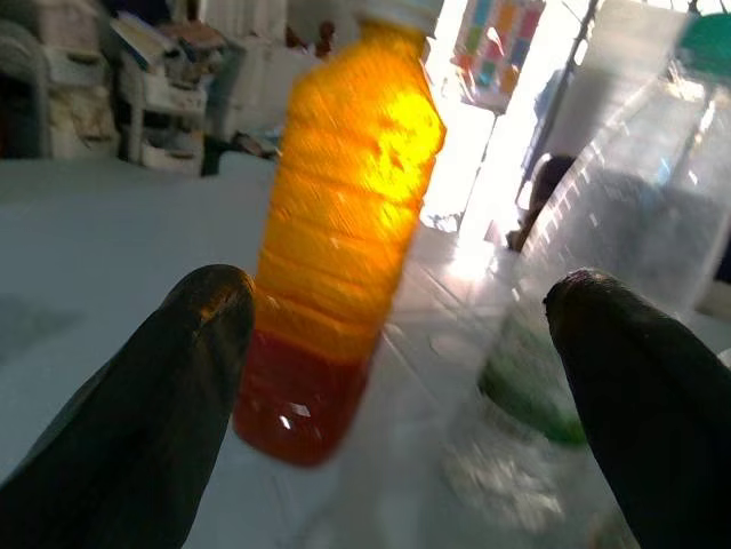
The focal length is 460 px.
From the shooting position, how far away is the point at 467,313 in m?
0.391

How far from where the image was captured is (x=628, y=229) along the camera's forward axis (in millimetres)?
140

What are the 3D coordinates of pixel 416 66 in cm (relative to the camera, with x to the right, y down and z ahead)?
(1.5, -6.0, 13.8)

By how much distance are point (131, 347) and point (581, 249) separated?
0.440 feet

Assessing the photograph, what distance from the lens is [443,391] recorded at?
264 millimetres

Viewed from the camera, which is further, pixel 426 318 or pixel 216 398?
pixel 426 318

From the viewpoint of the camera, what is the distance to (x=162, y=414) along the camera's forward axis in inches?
2.37

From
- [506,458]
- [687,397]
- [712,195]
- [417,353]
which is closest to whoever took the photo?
[687,397]

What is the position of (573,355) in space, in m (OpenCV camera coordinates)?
(0.041, 0.017, 0.092)

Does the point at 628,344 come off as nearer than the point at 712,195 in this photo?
Yes

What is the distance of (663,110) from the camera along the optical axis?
14.2 centimetres

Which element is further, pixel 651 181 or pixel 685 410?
pixel 651 181

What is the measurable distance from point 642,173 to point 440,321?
0.230 metres

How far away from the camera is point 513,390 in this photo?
17.6 centimetres

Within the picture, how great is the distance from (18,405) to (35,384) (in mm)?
14

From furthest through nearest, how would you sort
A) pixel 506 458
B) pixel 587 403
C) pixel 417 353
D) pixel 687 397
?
1. pixel 417 353
2. pixel 506 458
3. pixel 587 403
4. pixel 687 397

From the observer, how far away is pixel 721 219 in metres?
0.126

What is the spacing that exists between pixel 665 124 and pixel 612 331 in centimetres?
9.7

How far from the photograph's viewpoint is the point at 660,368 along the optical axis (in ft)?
0.218

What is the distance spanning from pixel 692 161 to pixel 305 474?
0.561ft

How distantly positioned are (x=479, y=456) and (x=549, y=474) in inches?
1.47

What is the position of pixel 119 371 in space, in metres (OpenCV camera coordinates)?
(-0.034, 0.014, 0.063)

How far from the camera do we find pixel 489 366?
0.193m
